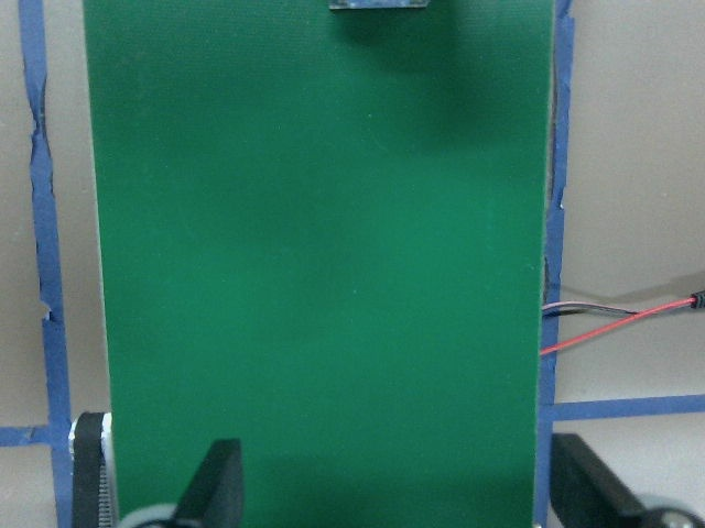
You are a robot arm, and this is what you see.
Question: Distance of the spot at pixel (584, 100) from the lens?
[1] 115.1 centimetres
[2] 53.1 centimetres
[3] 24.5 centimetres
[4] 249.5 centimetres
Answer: 3

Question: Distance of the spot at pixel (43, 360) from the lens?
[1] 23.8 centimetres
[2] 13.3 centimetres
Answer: 1

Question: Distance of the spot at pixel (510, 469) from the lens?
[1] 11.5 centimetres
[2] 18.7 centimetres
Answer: 2

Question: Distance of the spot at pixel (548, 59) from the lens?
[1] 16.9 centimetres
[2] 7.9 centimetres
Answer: 1

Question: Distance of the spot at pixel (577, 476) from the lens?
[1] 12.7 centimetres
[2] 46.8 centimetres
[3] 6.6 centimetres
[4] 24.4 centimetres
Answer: 1

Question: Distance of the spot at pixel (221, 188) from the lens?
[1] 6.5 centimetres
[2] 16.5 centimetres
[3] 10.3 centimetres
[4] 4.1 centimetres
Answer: 2

